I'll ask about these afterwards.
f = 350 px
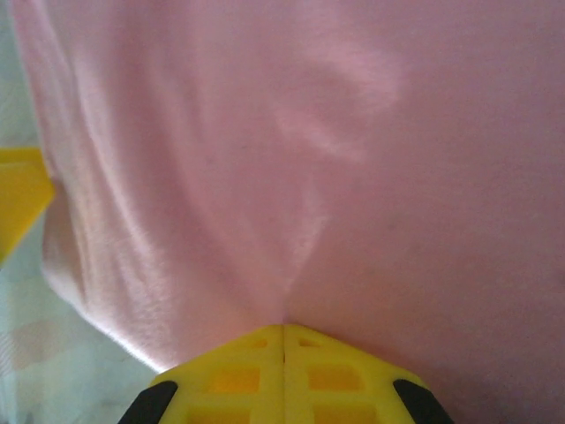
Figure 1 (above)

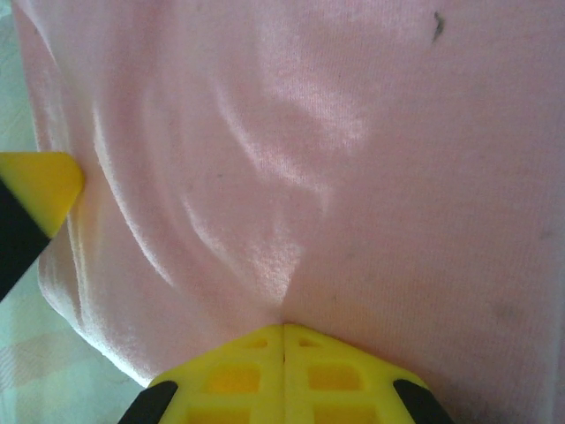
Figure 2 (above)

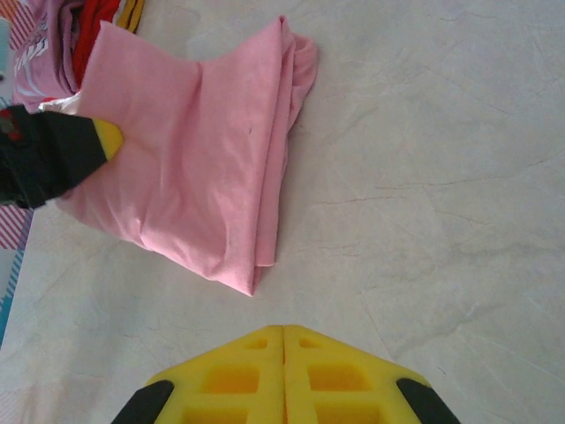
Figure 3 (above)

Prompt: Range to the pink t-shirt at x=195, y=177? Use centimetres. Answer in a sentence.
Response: The depth is 29.0cm.

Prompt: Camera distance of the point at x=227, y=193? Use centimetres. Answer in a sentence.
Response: The camera is 26.4cm from the point at x=227, y=193.

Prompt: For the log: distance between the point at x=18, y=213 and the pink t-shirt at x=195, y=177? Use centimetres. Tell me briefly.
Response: Best guess: 52.9cm.

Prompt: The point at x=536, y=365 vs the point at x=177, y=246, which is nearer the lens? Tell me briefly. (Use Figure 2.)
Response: Looks like the point at x=536, y=365.

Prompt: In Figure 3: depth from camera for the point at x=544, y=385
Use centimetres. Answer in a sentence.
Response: It's about 15.7cm away.

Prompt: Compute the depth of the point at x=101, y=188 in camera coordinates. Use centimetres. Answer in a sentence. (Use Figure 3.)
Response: I'd estimate 29.4cm.

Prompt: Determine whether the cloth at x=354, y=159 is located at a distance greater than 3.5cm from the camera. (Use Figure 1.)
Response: yes

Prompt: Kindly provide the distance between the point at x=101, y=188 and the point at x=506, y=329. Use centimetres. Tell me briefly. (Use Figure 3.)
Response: approx 30.1cm

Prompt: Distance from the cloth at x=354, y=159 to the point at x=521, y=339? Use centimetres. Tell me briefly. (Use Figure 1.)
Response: Estimated: 4.6cm.

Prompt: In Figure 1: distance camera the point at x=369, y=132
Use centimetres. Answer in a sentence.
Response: It's roughly 7.4cm from the lens.

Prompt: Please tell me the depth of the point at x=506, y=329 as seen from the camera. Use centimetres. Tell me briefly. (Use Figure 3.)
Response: Roughly 16.9cm.

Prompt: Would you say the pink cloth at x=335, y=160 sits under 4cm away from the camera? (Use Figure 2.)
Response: no

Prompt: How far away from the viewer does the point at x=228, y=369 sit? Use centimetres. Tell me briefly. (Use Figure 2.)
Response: Looks like 7.0cm.

